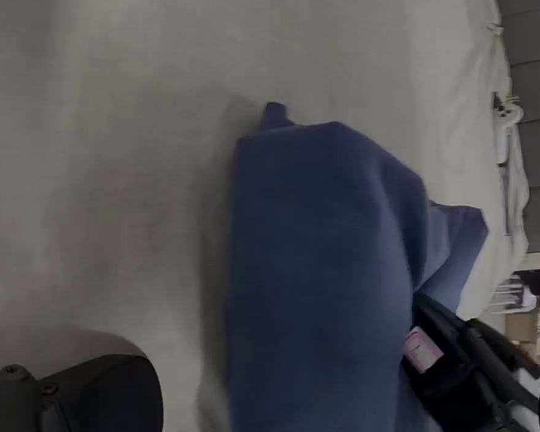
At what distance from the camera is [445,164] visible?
31.7 centimetres

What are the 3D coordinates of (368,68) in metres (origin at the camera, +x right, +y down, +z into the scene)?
(0.061, -0.096, 0.203)

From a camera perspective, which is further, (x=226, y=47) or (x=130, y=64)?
(x=226, y=47)

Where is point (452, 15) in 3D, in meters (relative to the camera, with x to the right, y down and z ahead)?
(0.250, -0.291, 0.391)

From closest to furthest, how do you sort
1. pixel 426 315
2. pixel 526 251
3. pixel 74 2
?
pixel 74 2 → pixel 426 315 → pixel 526 251

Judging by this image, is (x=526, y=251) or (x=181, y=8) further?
(x=526, y=251)

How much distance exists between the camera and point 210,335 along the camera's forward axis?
4.30 inches

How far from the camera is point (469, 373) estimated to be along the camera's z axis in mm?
140

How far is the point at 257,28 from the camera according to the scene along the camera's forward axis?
129 mm

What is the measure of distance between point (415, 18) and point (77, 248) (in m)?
0.338

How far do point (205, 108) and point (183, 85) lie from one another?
0.011 metres

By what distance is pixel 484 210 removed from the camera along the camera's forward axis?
45.8 centimetres

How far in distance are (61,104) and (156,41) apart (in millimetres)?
37

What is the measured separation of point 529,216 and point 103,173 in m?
0.851

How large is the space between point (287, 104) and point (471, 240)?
163mm

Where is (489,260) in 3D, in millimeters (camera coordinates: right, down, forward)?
(351, 79, 480)

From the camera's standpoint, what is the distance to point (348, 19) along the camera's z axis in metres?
0.185

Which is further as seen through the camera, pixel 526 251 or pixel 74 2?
pixel 526 251

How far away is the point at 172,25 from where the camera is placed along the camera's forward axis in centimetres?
10.0

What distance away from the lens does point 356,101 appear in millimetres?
188

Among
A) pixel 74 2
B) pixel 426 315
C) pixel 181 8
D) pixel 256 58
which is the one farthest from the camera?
pixel 426 315

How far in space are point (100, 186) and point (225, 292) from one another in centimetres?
5.3

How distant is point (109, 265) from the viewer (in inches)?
3.41
